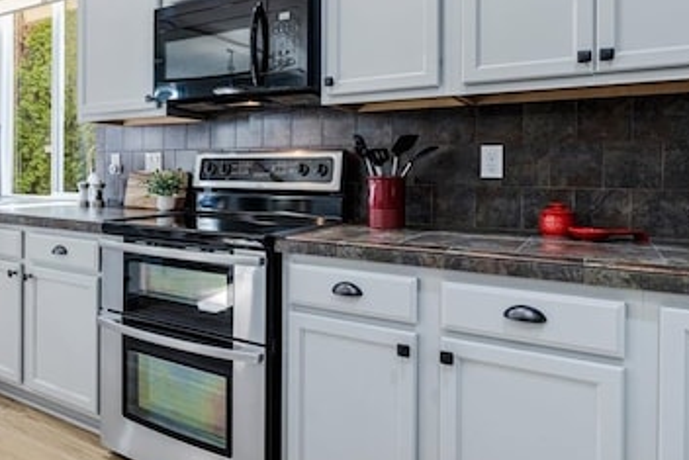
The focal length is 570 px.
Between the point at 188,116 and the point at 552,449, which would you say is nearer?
the point at 552,449

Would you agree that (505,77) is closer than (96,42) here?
Yes

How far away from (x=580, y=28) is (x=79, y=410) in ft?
7.78

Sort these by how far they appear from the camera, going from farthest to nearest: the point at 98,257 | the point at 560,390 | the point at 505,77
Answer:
the point at 98,257 → the point at 505,77 → the point at 560,390

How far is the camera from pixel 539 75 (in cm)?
177

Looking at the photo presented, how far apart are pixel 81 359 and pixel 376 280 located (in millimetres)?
1395

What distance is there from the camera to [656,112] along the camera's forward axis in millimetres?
1930

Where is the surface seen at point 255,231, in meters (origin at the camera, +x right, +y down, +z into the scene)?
(-0.31, 0.00, 1.88)

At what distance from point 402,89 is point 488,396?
987mm

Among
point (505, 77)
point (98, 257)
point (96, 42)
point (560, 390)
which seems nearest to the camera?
point (560, 390)

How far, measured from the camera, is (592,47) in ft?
5.60

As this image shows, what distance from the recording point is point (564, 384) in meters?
1.53

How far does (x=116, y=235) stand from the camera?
6.85 feet

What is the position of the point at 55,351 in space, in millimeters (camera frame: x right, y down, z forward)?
(-1268, 534, 2373)

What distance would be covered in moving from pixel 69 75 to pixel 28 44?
51 cm

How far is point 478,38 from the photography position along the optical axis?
1.83 m

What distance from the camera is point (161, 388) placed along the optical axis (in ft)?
6.77

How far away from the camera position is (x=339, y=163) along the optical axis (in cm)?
232

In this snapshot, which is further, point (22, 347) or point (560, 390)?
point (22, 347)

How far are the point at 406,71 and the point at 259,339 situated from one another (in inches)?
39.9

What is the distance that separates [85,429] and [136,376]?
1.89ft

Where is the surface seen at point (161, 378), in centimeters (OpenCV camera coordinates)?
(-68, 54, 206)

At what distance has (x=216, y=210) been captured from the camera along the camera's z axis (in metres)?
2.60
